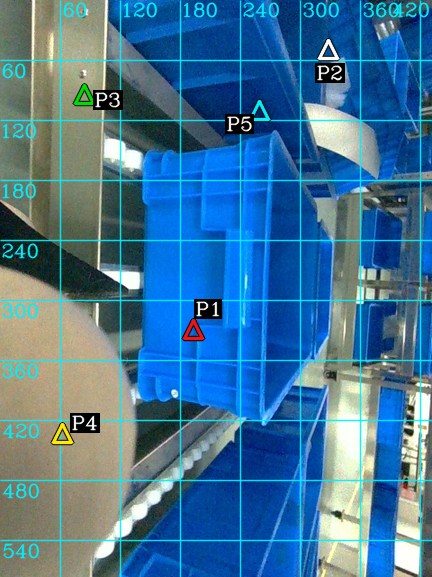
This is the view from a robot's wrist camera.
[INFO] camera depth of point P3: 14 inches
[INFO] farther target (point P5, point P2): point P2
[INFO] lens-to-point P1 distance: 16 inches
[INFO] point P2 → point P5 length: 15 inches
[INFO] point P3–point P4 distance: 15 inches
